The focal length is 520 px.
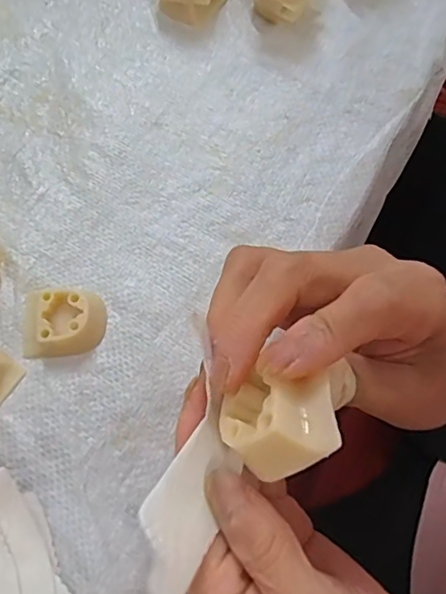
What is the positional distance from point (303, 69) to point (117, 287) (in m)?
0.201

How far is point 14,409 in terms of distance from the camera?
28.1 centimetres

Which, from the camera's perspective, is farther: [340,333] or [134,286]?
[134,286]

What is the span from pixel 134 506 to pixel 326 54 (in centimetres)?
31.4

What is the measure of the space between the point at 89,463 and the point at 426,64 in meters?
0.339

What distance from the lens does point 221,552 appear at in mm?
182

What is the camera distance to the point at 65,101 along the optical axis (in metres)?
0.346

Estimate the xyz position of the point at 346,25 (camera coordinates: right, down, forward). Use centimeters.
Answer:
(8.8, -19.6, 37.0)

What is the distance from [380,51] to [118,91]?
187 mm

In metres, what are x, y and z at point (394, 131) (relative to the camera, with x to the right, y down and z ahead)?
(0.112, -0.110, 0.347)

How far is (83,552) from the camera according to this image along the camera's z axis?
0.849 feet

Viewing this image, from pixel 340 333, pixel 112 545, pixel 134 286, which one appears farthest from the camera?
pixel 134 286

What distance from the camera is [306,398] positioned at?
169 mm

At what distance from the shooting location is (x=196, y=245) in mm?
316

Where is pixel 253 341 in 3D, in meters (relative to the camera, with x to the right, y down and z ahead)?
(0.010, 0.014, 0.178)

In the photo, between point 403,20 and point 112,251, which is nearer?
point 112,251

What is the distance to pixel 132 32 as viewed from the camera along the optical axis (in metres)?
0.368

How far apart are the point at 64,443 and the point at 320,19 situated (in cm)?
33.4

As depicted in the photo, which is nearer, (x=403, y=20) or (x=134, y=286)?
(x=134, y=286)

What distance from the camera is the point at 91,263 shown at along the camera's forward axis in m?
0.310

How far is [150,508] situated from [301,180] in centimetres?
23.1

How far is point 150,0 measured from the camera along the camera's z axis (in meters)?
0.376

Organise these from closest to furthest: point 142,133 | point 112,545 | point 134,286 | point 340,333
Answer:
point 340,333 → point 112,545 → point 134,286 → point 142,133
